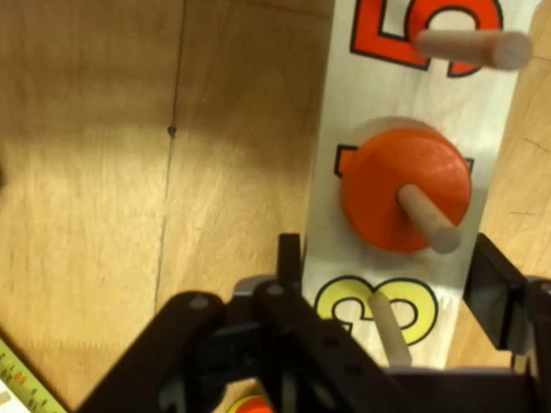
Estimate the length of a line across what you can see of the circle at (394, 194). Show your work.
Physical span ≈ 3.7 cm
Edges: (348, 221), (462, 156)
Span in pixels = sqrt((462 - 348)^2 + (221 - 156)^2) = 131 px
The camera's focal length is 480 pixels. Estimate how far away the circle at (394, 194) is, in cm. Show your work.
Distance from the camera = focal length * physical span / span in pixels = 480 * 3.7 / 131 = 13.6 cm
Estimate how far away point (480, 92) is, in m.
0.14
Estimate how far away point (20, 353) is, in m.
0.29
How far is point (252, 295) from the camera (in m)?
0.12
